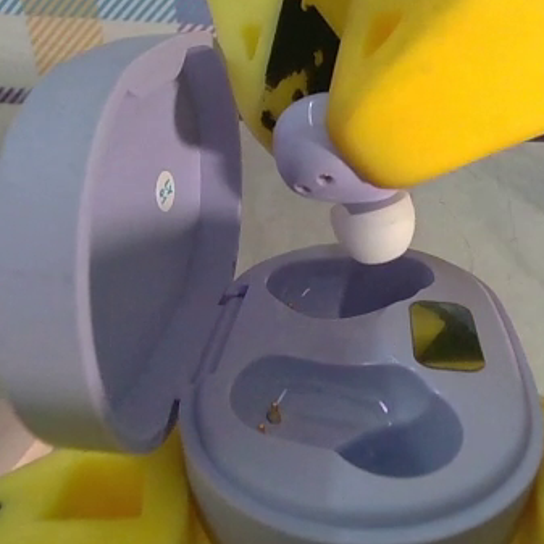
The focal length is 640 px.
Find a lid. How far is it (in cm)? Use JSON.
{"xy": [62, 292], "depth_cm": 4.8}
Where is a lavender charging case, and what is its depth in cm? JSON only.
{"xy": [359, 446], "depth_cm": 6.8}
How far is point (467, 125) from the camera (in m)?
0.075
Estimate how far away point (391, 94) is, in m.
0.070
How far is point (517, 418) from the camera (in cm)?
6.6
